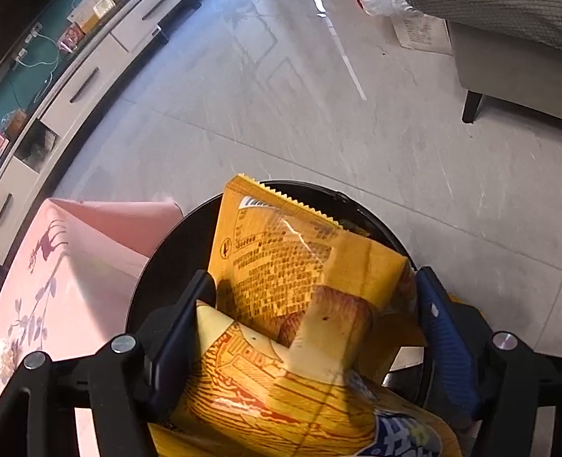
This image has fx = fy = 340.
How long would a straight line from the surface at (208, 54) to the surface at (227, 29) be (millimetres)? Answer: 174 mm
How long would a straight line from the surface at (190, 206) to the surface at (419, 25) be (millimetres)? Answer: 782 mm
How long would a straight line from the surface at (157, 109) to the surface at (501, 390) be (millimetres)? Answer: 1509 mm
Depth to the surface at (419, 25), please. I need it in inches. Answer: 27.2 in
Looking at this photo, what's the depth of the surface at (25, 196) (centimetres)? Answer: 151.0 cm
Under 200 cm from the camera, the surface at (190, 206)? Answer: yes
